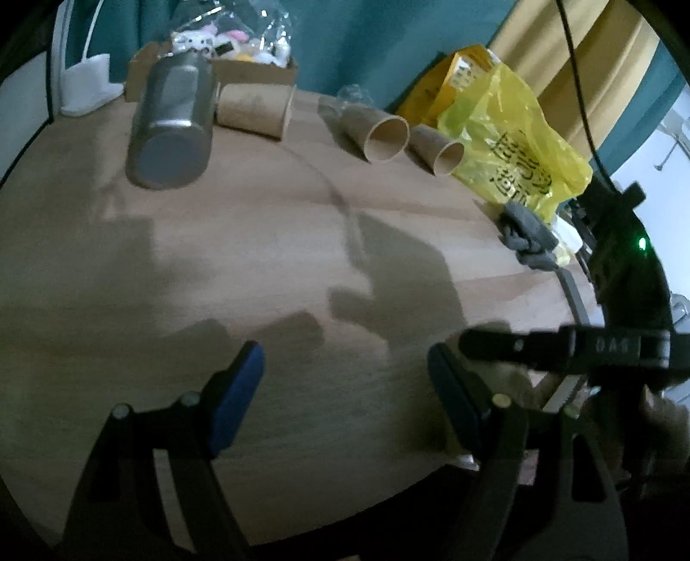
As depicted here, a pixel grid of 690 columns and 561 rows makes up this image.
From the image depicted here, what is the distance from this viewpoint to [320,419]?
0.472 ft

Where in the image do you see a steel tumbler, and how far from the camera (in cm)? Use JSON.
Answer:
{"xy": [172, 125], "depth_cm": 13.4}

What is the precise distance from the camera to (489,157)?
1.356ft

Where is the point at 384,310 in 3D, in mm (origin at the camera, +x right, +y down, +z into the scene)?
(33, 24, 209)

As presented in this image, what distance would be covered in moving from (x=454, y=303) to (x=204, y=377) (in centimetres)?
22.8

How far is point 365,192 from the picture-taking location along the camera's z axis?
0.288m

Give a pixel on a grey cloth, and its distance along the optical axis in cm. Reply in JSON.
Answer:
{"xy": [525, 237], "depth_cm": 38.1}

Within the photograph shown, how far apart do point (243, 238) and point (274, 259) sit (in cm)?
2.9

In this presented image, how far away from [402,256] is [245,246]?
0.146 m

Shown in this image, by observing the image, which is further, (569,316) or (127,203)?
(569,316)

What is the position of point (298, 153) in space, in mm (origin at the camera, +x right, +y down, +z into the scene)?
(-53, -148, 282)

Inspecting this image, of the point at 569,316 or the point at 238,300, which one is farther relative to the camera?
the point at 569,316

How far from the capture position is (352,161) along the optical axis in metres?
0.318

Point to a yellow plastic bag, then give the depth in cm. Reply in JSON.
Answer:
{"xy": [512, 138], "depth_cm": 39.2}

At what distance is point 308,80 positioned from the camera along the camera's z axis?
421 millimetres

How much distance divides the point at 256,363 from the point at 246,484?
0.253ft

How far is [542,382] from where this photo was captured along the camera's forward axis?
0.811 feet

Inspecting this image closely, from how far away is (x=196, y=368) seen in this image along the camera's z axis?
5.11 inches

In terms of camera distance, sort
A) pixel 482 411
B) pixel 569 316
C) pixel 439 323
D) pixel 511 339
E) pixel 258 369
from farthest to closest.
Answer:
pixel 569 316 → pixel 439 323 → pixel 511 339 → pixel 258 369 → pixel 482 411

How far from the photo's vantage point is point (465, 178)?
1.436 feet
